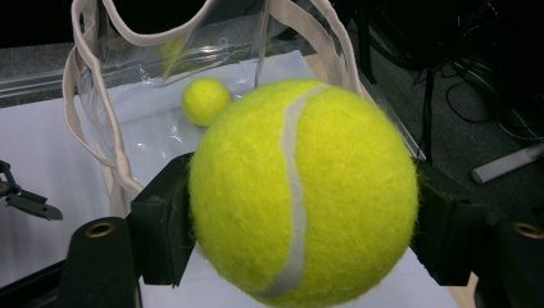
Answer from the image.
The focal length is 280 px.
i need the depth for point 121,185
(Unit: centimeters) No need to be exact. Close to 14 cm.
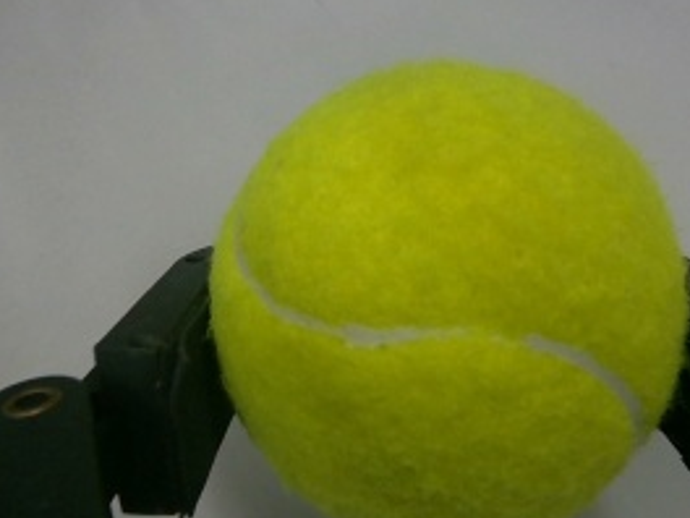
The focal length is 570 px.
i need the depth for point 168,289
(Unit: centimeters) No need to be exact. Close to 8 cm.
